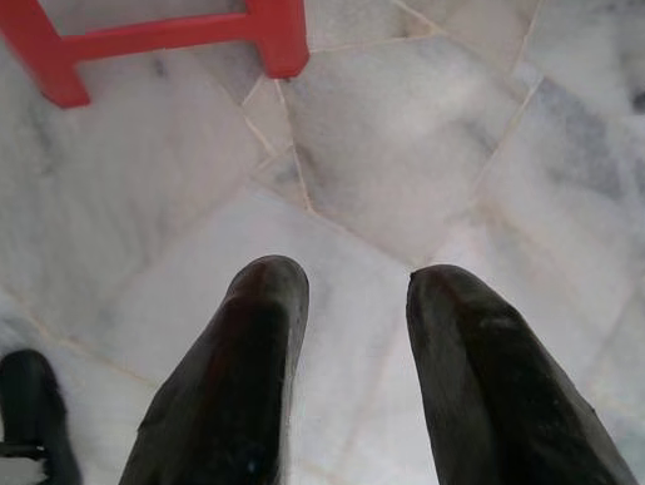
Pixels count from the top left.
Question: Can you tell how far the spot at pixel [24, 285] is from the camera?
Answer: about 0.641 m

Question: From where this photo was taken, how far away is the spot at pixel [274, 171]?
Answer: about 0.677 m

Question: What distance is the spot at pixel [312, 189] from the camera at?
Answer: about 0.680 m

